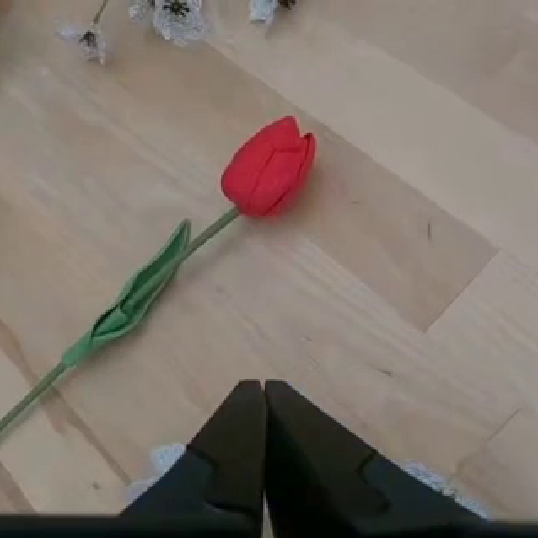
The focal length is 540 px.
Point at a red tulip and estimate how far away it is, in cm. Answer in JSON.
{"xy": [267, 167], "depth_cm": 23.7}
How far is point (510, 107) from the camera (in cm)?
24.1
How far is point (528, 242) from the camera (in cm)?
22.7
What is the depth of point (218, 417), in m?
0.084
